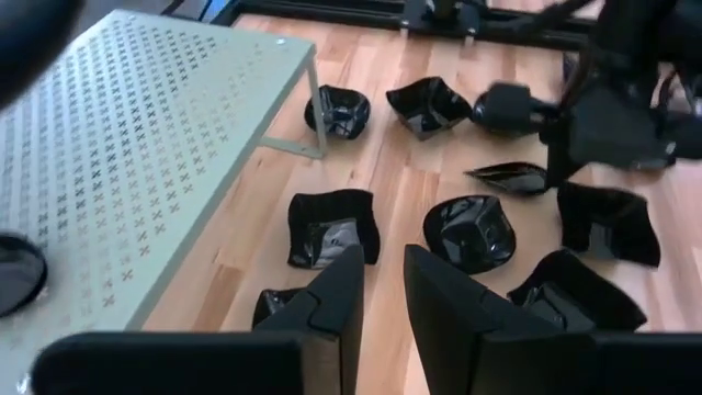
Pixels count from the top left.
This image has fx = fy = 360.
I need the distance from the fingertips to the glossy black teardrop-shaped mini plate at pixel (518, 177). No need to be exact. 0.35 meters.
